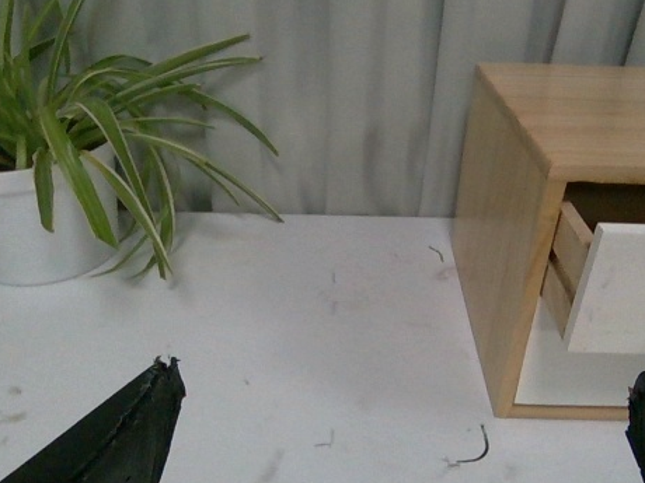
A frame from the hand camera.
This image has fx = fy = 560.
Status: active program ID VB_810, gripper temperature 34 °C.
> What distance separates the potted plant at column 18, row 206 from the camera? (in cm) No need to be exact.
51 centimetres.
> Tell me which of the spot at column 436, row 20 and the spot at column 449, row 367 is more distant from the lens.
The spot at column 436, row 20.
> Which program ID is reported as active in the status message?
The active program ID is VB_810.
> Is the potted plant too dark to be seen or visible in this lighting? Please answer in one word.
Visible
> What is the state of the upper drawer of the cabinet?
Partly open
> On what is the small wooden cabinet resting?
The wooden cabinet is resting on a white surface.
